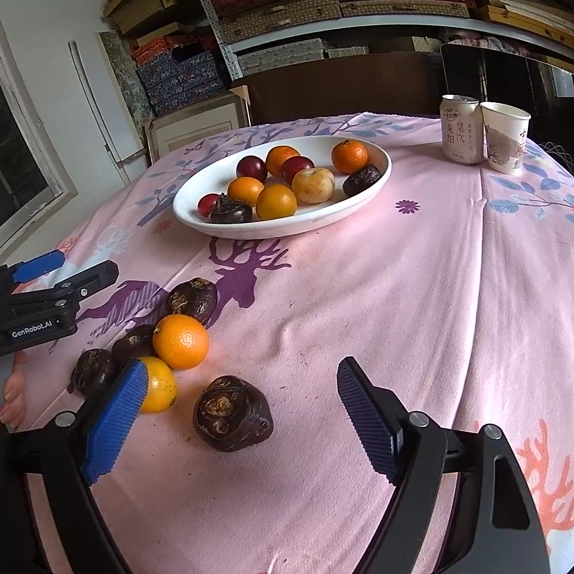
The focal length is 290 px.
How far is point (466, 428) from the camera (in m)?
0.097
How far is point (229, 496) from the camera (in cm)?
11.5
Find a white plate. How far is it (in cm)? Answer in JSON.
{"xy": [214, 178], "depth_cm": 39.0}
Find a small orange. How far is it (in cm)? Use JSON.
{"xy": [180, 338], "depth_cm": 17.2}
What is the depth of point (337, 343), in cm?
16.9
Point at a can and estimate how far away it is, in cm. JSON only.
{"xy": [461, 113], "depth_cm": 23.2}
